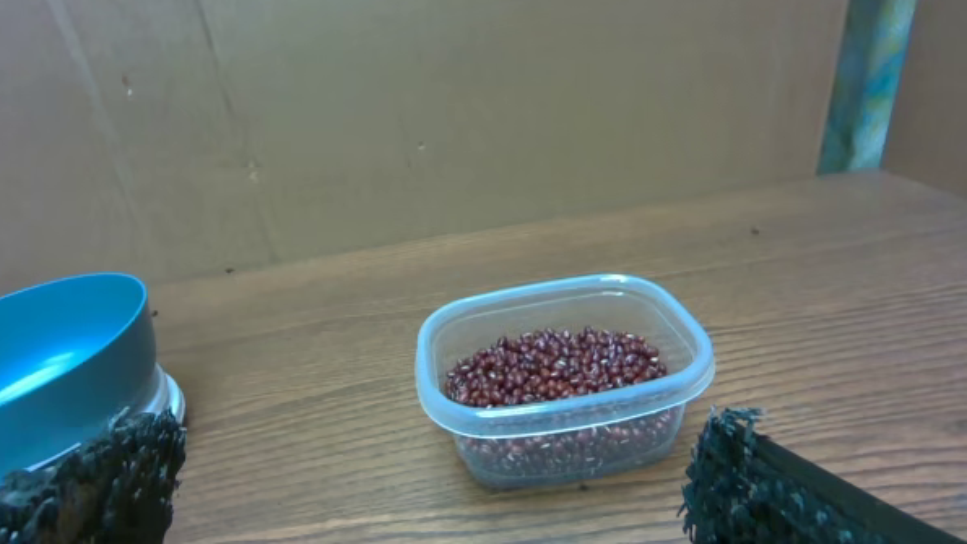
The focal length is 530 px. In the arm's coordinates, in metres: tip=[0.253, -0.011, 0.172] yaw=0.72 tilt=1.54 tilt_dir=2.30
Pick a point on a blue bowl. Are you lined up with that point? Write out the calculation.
Blue bowl: at (41, 359)
Spot straight below the gripper: below the image
Offset right in the image ≈ -0.331 m
Offset up in the image ≈ 0.245 m
Image right, in the arm's axes = (cos(yaw), sin(yaw)) = (cos(0.72), sin(0.72)) = (0.752, 0.659)
Image up, in the arm's axes = (-sin(yaw), cos(yaw)) = (-0.659, 0.752)
Move = offset right × image right + offset up × image up = -0.331 × (0.752, 0.659) + 0.245 × (-0.659, 0.752) = (-0.410, -0.034) m
Goal = tip + move = (0.253, -0.011) + (-0.410, -0.034) = (-0.157, -0.045) m
Distance to move = √((-0.410)² + (-0.034)²) = 0.411 m
Lined up (within 0.02 m)? 0.411 ≥ 0.02, so no
